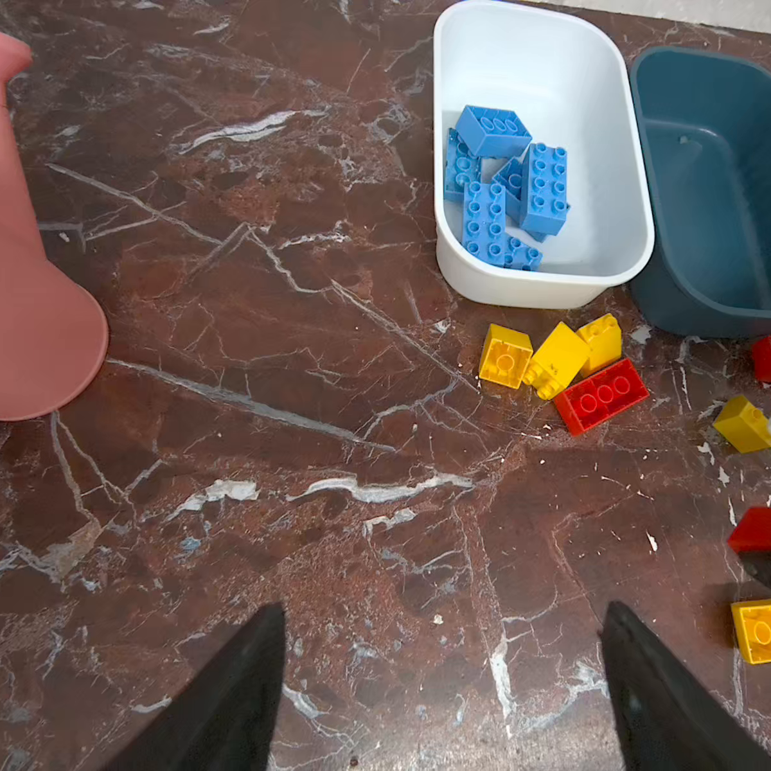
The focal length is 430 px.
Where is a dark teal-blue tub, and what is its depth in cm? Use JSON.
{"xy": [747, 268], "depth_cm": 40.3}
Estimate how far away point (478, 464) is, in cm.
31.3
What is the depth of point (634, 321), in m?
0.371
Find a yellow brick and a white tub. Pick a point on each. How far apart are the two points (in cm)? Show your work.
Yellow brick: pixel (507, 346), depth ≈ 31.7 cm
White tub: pixel (524, 60), depth ≈ 39.5 cm
Difference in the image plane ≈ 25.3 cm
Depth difference = 39.5 − 31.7 = 7.8 cm
Total distance = √(difference in the image plane² + depth difference²) = √(25.3² + 7.8²) = 26.5 cm
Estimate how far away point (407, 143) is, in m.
0.385
